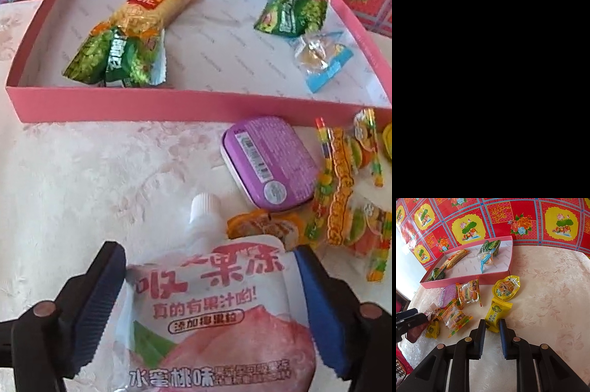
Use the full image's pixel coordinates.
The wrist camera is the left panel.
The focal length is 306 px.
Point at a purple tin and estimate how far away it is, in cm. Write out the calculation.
Pixel: (268, 163)
Endpoints: (243, 120), (298, 206)
Size in pixels = √((298 - 243)² + (206 - 120)²) = 102 px
Real size ≈ 5.8 cm
Distance from the camera = focal length · real size / size in pixels = 306 · 5.8 / 102 = 17.4 cm
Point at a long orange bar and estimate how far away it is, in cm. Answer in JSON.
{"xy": [148, 8], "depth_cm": 21.2}
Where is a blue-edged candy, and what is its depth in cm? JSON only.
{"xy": [323, 57], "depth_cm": 20.8}
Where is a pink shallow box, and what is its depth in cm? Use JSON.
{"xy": [197, 114], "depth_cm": 18.4}
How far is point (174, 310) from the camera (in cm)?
9.7
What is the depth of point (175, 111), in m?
0.178
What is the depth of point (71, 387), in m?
0.104
